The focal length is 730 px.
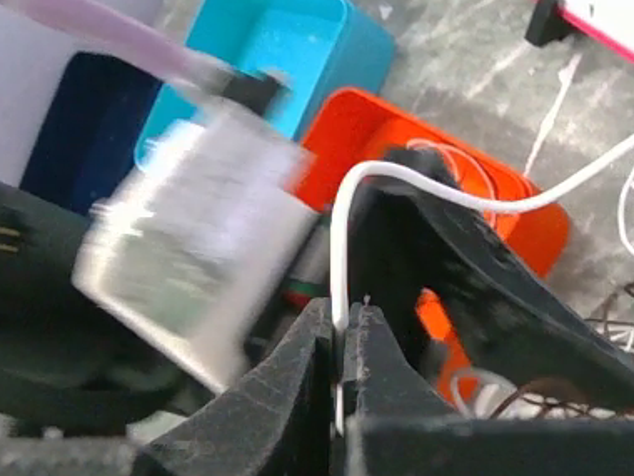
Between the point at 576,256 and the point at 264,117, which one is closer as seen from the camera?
the point at 264,117

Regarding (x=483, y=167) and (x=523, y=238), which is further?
(x=483, y=167)

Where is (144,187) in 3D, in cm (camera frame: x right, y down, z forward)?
(-3.5, -1.0, 15.1)

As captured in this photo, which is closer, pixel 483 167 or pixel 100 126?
pixel 483 167

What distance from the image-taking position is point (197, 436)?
8.1 centimetres

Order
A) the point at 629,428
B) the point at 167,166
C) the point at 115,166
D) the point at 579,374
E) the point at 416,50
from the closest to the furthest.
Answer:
1. the point at 629,428
2. the point at 167,166
3. the point at 579,374
4. the point at 416,50
5. the point at 115,166

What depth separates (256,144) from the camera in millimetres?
159

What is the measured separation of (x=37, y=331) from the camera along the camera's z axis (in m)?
0.216

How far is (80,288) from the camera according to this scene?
0.220 meters

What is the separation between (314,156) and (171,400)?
0.304 metres

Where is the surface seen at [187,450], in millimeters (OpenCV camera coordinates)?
(-13, 22, 77)

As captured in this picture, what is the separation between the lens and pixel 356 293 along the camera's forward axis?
0.673ft

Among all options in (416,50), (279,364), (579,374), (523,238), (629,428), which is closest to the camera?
(629,428)

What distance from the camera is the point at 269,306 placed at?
0.173 meters

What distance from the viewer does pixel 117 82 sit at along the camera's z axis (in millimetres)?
796

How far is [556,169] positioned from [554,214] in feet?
0.147

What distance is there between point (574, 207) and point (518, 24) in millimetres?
144

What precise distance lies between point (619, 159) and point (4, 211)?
341mm

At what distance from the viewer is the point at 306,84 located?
0.612 m

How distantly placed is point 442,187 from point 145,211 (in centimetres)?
8.4

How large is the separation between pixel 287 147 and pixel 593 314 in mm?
299

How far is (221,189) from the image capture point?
15.5 centimetres

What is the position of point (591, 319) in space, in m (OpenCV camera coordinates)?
(0.158, 0.047, 0.404)
